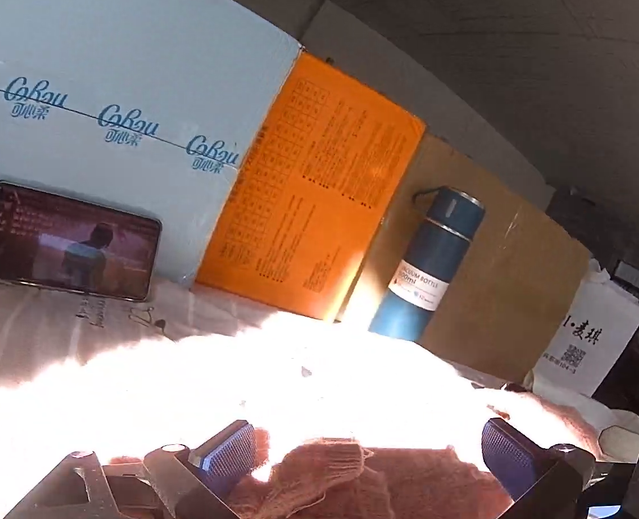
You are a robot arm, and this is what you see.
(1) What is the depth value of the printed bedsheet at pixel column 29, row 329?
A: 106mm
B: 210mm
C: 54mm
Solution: B
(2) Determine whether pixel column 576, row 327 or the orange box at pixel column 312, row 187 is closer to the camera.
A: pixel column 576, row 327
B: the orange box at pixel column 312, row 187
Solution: B
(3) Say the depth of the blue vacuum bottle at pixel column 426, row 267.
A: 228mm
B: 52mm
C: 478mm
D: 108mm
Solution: C
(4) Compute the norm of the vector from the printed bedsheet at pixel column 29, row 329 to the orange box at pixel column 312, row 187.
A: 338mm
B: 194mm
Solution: A
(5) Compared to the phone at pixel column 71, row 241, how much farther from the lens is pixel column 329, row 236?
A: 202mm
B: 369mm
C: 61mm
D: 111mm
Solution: A
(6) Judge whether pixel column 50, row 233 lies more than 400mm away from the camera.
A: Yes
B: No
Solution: B
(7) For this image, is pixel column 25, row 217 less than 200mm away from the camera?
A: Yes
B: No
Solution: B
